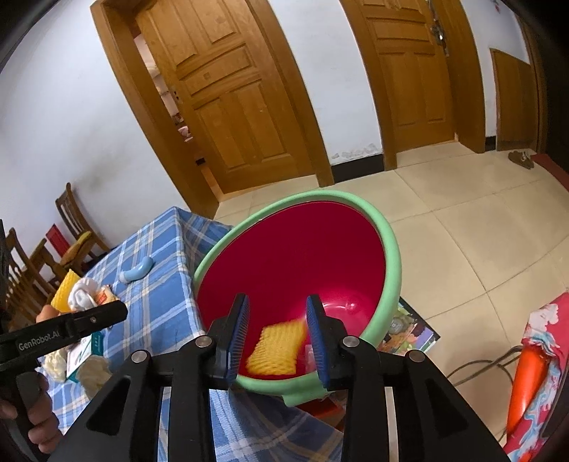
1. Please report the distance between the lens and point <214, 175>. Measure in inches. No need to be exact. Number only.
66
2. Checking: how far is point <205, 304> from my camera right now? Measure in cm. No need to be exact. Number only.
26
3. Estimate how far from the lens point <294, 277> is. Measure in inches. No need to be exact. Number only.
15
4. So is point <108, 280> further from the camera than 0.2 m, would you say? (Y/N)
Y.
